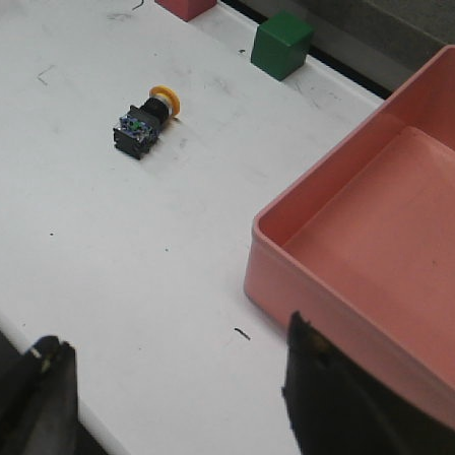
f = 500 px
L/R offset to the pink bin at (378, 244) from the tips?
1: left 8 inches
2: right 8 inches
2
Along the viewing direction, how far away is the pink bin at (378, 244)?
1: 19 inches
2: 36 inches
1
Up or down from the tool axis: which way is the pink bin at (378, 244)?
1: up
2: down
2
